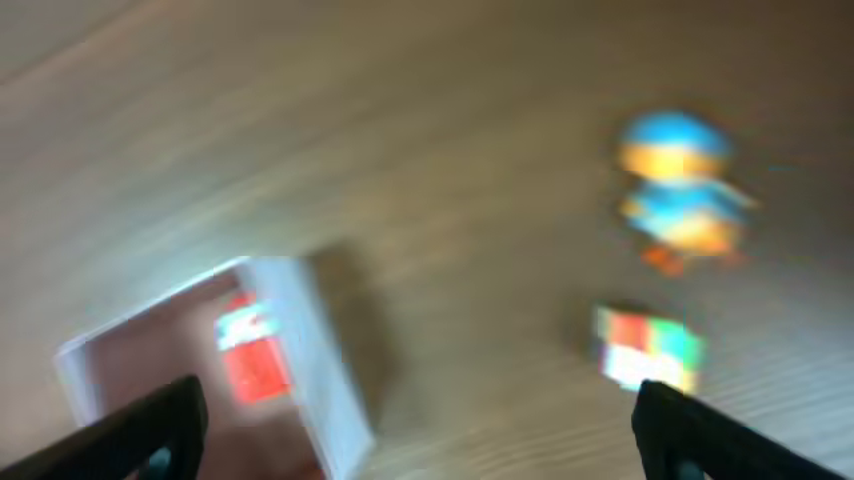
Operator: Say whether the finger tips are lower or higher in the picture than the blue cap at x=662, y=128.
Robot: lower
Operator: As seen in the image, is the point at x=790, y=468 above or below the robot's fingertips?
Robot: below
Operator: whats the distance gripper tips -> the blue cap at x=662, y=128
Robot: ~34.9 centimeters
